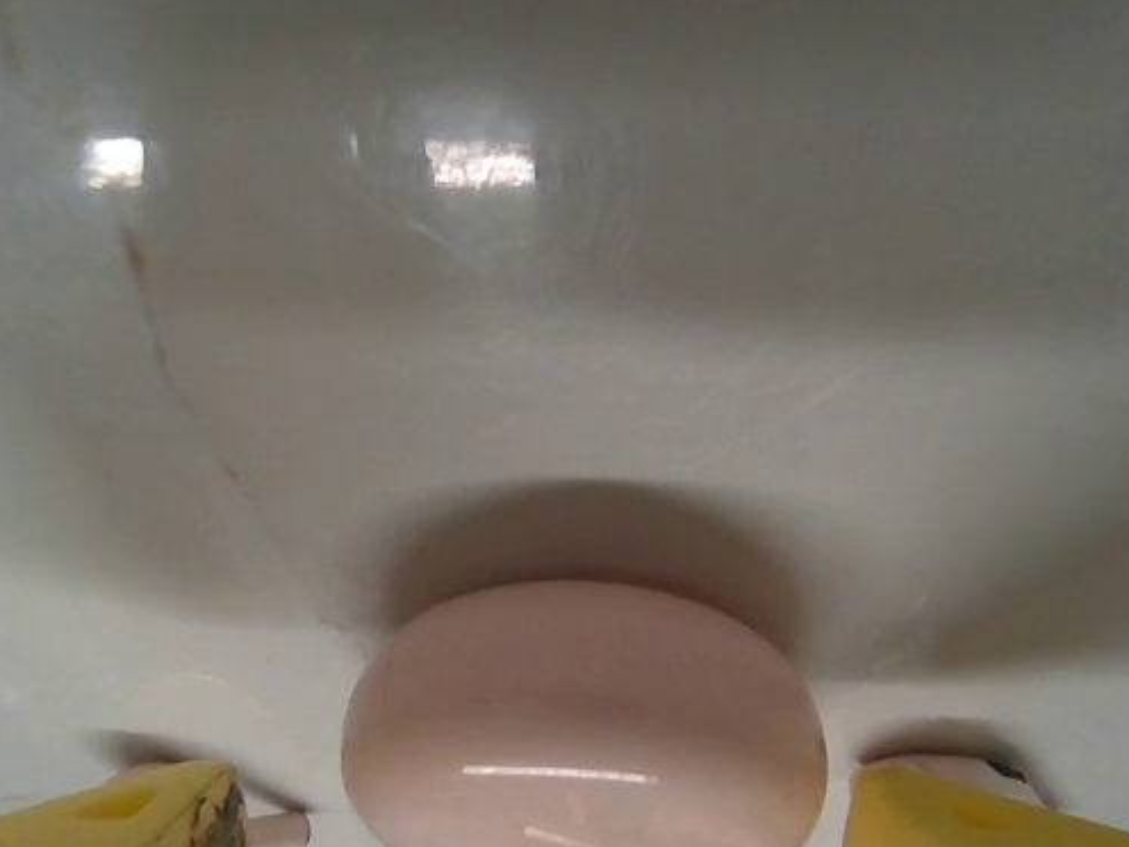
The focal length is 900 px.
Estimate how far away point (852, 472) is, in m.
0.07
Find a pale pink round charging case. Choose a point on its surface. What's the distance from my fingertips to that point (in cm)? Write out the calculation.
Where the fingertips would meet: at (547, 807), depth ~ 9.4 cm
Pale pink round charging case: at (602, 743), depth ~ 7.4 cm
Forward = object depth - fingertip depth = 7.4 - 9.4 = -2.0 cm
Right of the fingertips ~ 0.4 cm
Down from the fingertips ~ -1.2 cm
Distance = sqrt(forward**2 + right**2 + down**2) = sqrt((-2.0)**2 + 0.4**2 + (-1.2)**2) = 2.4 cm
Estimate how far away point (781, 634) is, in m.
0.09
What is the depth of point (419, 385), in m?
0.07
